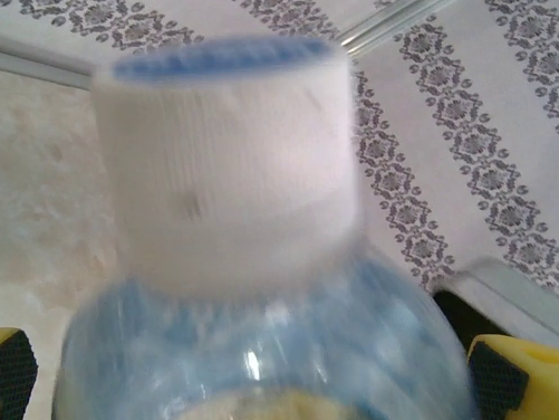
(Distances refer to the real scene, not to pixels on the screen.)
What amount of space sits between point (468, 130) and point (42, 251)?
0.611 meters

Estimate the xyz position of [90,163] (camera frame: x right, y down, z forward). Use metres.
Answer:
(-0.193, -0.047, 0.433)

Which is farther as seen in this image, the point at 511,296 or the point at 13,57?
the point at 13,57

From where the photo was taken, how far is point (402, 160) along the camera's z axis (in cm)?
72.9

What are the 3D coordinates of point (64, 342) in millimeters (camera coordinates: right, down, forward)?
(-168, 103, 332)

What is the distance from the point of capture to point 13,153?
1.170 feet

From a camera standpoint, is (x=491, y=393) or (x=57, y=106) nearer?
(x=491, y=393)

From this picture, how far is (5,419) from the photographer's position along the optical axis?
82 mm

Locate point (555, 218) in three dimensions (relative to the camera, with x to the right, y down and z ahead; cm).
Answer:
(39.0, 1.1, 65.1)

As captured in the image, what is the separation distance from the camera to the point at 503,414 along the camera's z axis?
0.086 metres

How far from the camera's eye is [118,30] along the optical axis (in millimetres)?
467

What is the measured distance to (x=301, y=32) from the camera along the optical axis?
659 millimetres

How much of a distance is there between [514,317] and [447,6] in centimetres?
68.7

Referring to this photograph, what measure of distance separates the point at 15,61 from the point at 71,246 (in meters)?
0.197

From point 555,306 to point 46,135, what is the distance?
0.412 m

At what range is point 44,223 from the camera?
356 millimetres

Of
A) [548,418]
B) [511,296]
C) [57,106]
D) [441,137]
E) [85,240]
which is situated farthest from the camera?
[441,137]

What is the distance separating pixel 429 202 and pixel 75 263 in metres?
0.543

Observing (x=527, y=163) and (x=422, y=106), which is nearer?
(x=527, y=163)

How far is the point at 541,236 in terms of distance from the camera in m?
0.659

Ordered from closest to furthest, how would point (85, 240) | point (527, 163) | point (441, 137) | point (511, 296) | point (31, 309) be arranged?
point (511, 296)
point (31, 309)
point (85, 240)
point (527, 163)
point (441, 137)

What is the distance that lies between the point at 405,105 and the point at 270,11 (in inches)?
11.00

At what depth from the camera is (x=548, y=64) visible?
0.640 meters
